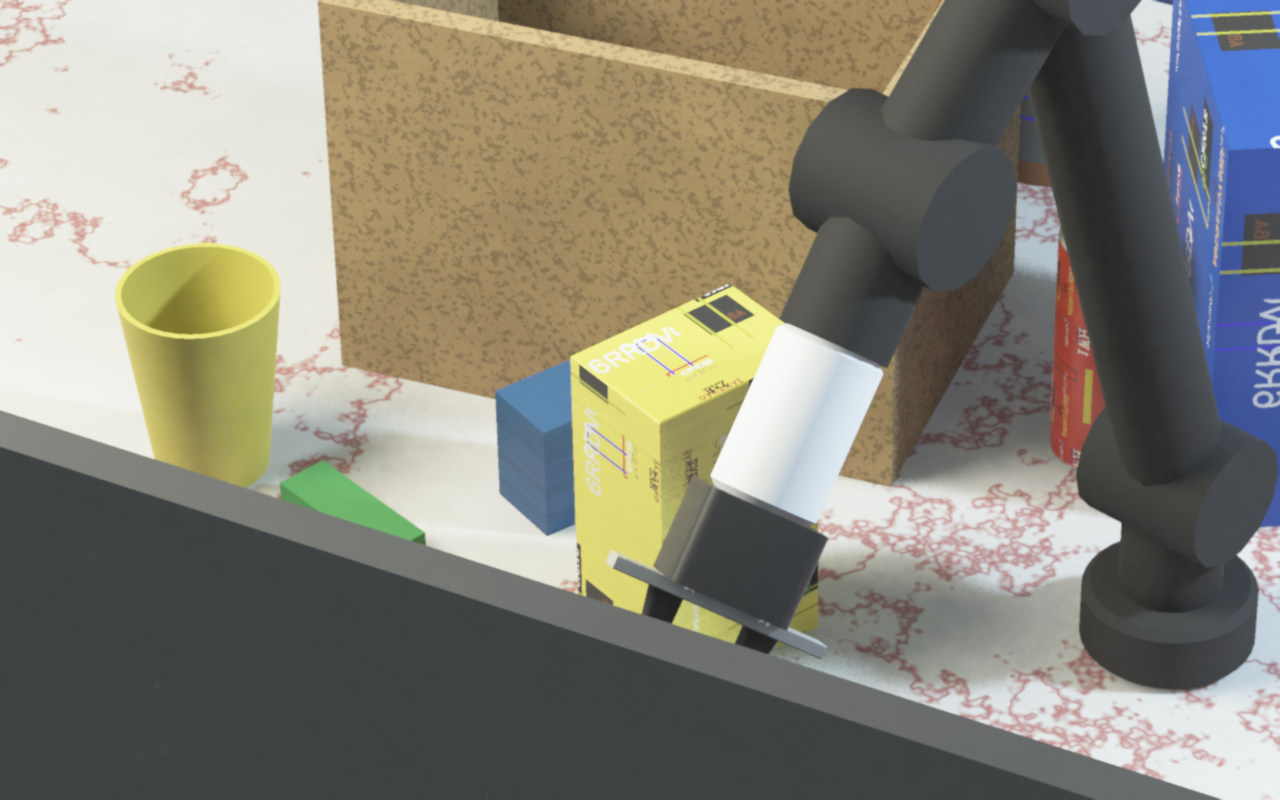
Along the camera's viewing axis, the surface at (545,294) is 2.37 m out.
The z-distance from the camera to the surface at (706,544) is 1.92 m.
The photo places the cup at (204,356) at a depth of 2.29 m.
